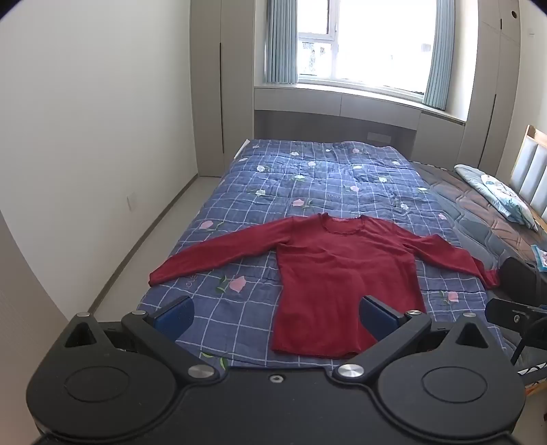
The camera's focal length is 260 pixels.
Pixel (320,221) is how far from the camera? 85.2 cm
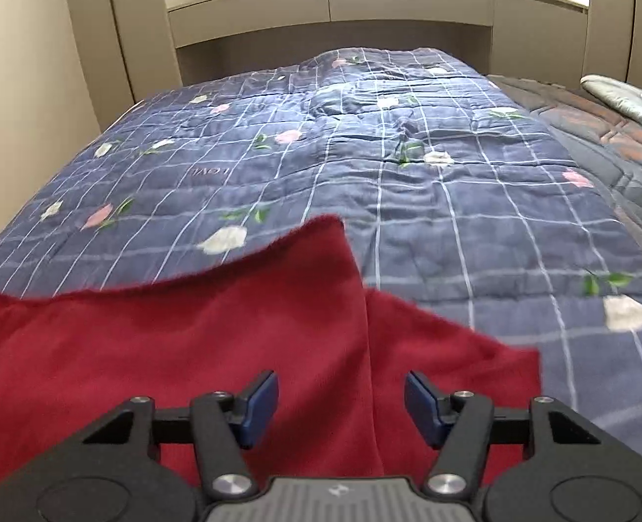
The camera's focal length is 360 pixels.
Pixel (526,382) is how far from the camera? 16.5 cm
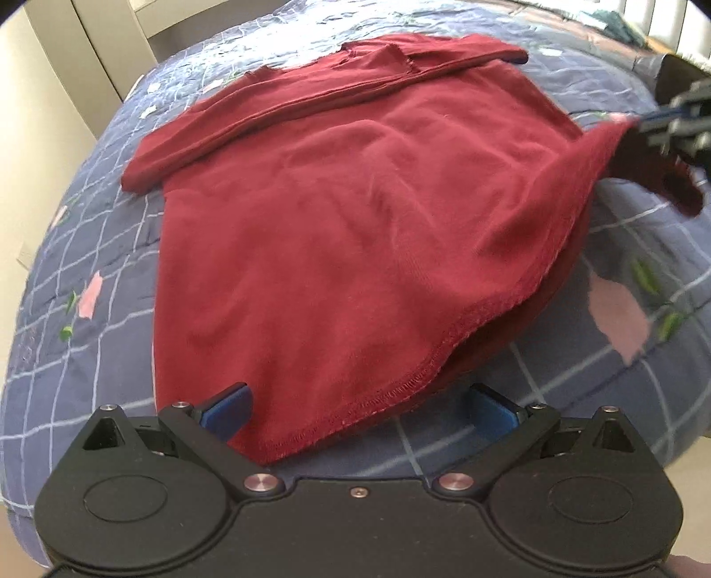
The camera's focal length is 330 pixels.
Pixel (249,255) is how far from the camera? 21.7 cm
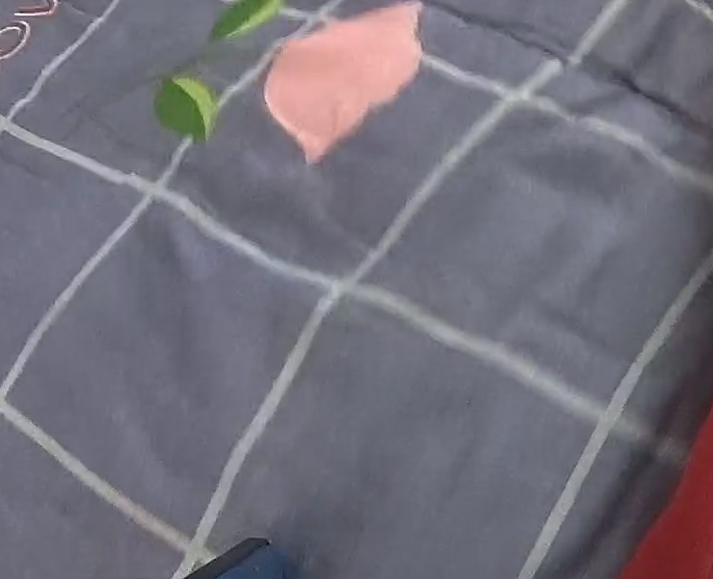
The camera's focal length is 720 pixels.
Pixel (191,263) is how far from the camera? 18.2 cm
